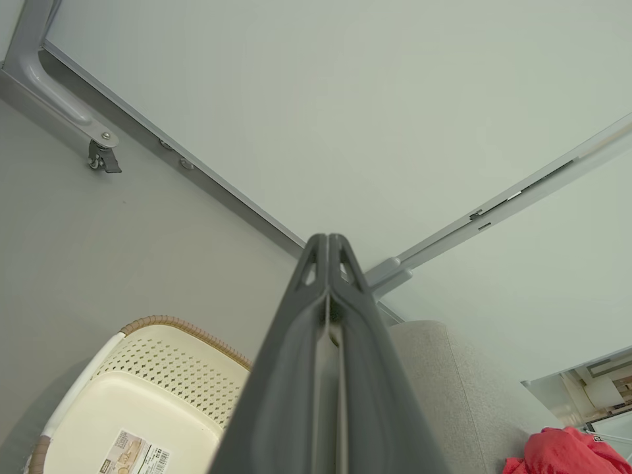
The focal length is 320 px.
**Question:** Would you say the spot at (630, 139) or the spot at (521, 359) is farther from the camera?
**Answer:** The spot at (521, 359).

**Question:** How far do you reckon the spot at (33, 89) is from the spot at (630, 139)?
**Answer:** 47.4 inches.

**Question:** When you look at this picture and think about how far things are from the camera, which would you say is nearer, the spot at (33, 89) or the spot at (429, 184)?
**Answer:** The spot at (33, 89).

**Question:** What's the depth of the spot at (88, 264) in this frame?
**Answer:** 20.9 inches.

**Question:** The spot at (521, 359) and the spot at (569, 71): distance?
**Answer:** 42.7 inches.

